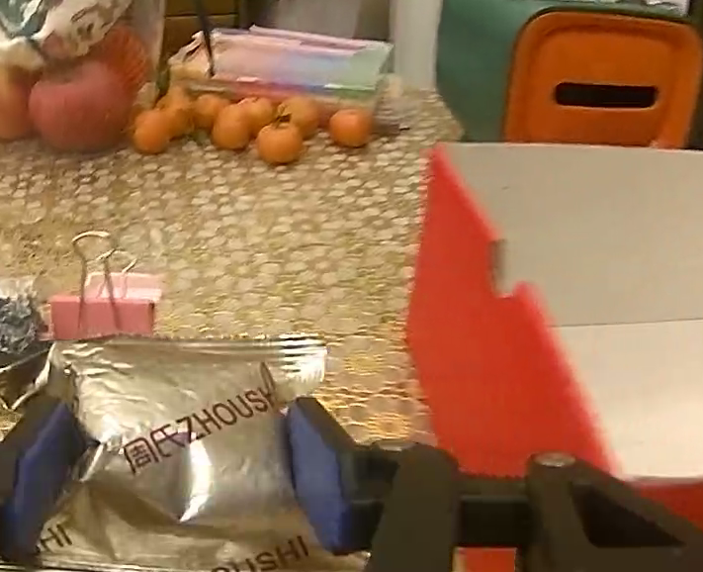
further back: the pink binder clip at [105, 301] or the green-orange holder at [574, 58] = green-orange holder
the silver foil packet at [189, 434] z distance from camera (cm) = 13
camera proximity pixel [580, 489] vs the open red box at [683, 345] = pixel [580, 489]
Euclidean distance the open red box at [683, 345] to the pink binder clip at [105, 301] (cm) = 32
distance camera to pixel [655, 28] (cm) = 49
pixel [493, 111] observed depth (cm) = 51
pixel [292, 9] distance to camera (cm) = 164
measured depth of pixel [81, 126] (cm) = 53
